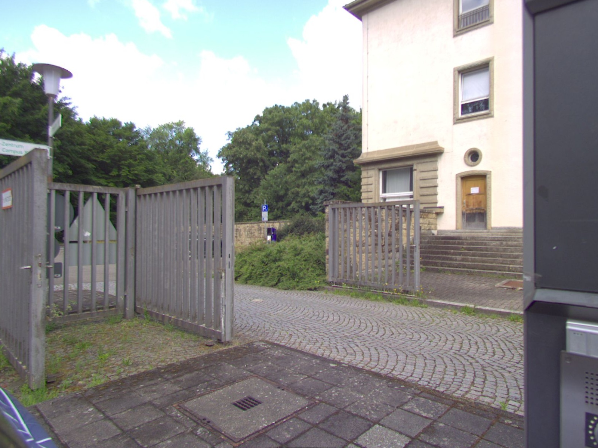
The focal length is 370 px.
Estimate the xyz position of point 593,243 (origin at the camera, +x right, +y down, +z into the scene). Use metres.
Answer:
(8.21, 0.52, 10.18)

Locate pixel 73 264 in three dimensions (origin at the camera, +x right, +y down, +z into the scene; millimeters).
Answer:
(-3530, 617, 5933)

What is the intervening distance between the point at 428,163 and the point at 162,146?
207 ft

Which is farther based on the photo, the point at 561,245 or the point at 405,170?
the point at 405,170

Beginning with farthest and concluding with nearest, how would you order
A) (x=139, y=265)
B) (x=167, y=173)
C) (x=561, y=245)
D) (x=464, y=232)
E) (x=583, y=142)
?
(x=167, y=173)
(x=464, y=232)
(x=583, y=142)
(x=561, y=245)
(x=139, y=265)

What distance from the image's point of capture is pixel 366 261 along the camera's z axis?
9535mm

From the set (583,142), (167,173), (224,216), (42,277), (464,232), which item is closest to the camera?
(224,216)

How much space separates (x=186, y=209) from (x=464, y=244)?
33.4ft

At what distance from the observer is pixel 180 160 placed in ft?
230

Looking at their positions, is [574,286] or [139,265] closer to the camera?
[139,265]

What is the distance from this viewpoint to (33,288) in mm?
10385

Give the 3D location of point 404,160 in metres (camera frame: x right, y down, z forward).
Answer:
(4.71, -2.75, 16.46)

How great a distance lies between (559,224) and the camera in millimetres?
12423

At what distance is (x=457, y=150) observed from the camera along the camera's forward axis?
48.7ft

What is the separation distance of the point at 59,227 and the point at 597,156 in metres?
52.2

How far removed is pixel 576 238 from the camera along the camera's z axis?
10627 mm

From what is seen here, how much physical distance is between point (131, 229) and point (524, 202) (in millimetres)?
12871

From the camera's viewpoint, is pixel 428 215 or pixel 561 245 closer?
pixel 561 245

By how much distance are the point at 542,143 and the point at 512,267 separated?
5.11 metres

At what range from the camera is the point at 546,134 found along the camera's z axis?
12722 millimetres

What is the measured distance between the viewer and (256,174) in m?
49.1

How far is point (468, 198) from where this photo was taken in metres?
14.7

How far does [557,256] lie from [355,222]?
581cm
